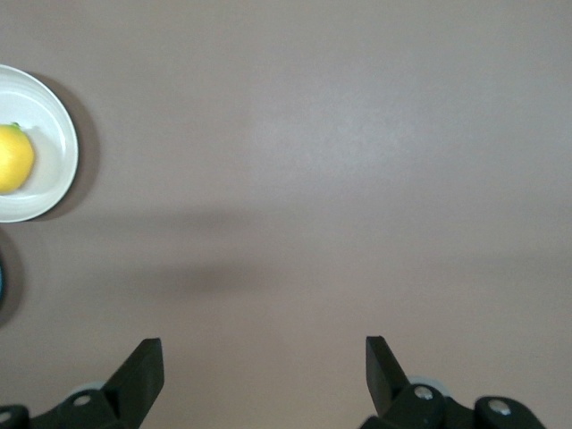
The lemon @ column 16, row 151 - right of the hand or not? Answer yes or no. no
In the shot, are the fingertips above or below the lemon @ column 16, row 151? The fingertips appear below the lemon @ column 16, row 151 in the shot.
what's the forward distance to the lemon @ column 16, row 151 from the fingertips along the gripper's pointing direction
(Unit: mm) Around 270 millimetres forward.
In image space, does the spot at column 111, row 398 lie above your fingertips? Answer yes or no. No.
